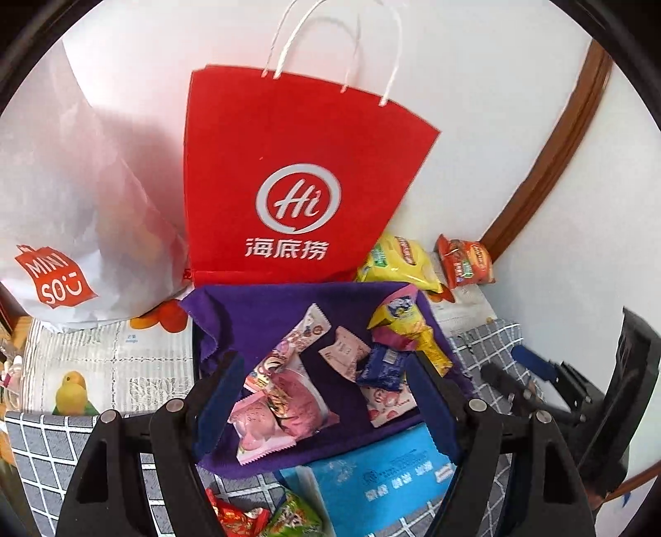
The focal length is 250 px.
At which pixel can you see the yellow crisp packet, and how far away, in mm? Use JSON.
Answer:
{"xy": [397, 264], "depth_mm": 412}

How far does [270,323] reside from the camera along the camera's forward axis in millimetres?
314

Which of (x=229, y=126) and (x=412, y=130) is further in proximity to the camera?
(x=412, y=130)

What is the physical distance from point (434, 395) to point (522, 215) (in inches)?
26.09

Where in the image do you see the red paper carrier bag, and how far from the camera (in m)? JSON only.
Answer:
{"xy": [298, 198], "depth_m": 0.238}

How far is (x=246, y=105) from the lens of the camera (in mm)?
150

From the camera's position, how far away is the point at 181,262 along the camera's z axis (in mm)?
295

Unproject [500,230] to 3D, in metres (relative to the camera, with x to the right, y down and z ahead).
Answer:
(0.465, -0.151, 0.546)

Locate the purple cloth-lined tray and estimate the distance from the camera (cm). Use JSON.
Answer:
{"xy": [256, 314], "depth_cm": 31.3}

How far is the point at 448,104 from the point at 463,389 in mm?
420

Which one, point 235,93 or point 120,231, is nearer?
point 235,93

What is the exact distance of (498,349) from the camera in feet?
1.377

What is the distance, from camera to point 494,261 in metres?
0.606

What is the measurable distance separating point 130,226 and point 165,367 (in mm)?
157

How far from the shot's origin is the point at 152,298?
25.6 centimetres

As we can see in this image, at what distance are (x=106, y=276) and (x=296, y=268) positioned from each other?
222mm

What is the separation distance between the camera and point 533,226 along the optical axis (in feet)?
1.578

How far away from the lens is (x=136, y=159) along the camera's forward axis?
218mm

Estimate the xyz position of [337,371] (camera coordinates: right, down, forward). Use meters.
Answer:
(0.015, 0.103, 0.298)

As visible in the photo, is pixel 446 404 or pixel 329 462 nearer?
pixel 446 404
